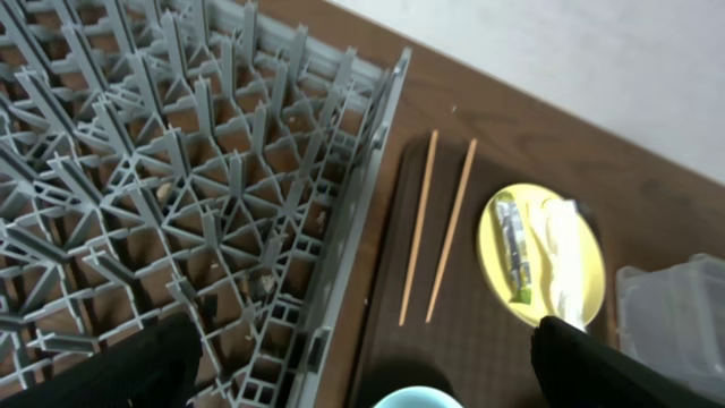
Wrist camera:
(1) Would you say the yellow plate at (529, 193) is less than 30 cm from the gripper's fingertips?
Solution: no
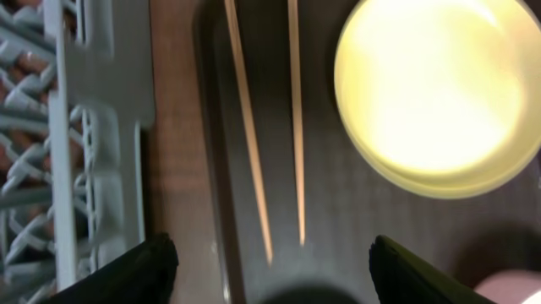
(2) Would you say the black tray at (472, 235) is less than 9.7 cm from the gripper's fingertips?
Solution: no
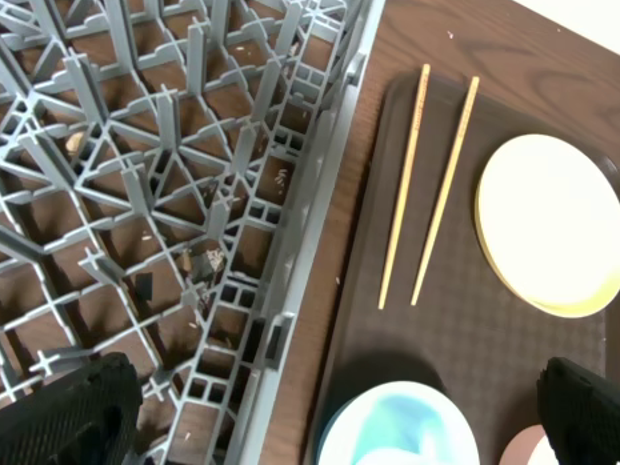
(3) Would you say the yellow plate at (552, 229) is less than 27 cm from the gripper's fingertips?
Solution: no
